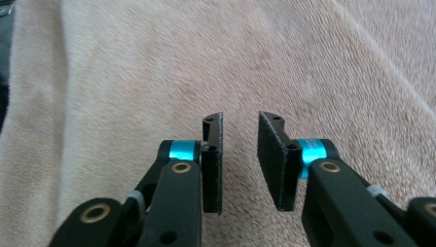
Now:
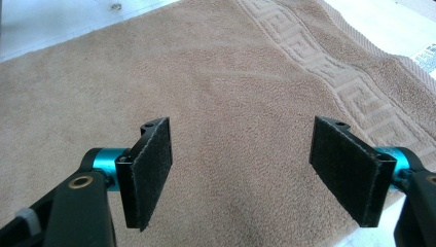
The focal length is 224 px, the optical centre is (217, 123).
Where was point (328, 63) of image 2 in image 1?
out of view
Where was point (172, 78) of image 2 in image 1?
out of view
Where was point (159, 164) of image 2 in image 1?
on the gripper
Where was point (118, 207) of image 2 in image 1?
[242, 96]
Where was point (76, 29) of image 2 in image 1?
out of view
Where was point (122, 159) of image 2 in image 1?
on the gripper
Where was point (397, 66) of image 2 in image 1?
out of view
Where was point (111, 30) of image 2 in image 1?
out of view
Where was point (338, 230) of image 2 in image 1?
out of view
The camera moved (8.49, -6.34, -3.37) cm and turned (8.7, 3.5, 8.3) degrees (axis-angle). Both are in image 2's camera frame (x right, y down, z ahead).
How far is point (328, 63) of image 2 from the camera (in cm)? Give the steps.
Match in image 1: out of view, so can't triangulate
Estimated depth ≈ 24.4 cm
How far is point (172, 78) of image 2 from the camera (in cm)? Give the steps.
Match in image 1: out of view, so can't triangulate
Estimated depth ≈ 24.3 cm
